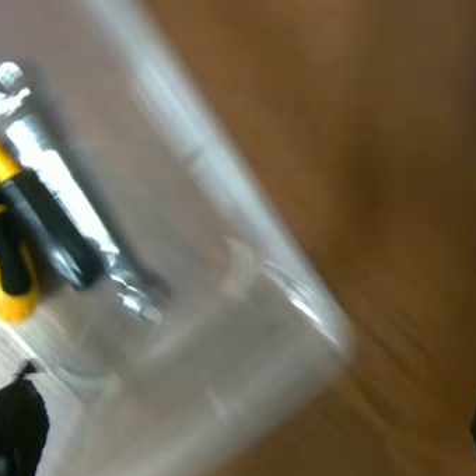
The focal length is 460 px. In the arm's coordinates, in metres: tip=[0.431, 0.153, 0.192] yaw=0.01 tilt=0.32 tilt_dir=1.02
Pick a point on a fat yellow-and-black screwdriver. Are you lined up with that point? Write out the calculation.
Fat yellow-and-black screwdriver: at (0, 259)
Where the gripper would land: (203, 254)
Offset right in the image: about -0.114 m
Offset up in the image: about 0.003 m
Image right, in the arm's axes = (cos(yaw), sin(yaw)) = (cos(0.01), sin(0.01)) = (1.000, 0.010)
Image up, in the arm's axes = (-sin(yaw), cos(yaw)) = (-0.010, 1.000)
Move = offset right * image right + offset up * image up = -0.114 * (1.000, 0.010) + 0.003 * (-0.010, 1.000) = (-0.114, 0.002) m
Goal = tip + move = (0.431, 0.153) + (-0.114, 0.002) = (0.317, 0.155) m
Distance to move = sqrt((-0.114)^2 + 0.002^2) = 0.114 m
Lined up (within 0.02 m)? 0.114 >= 0.02, so no
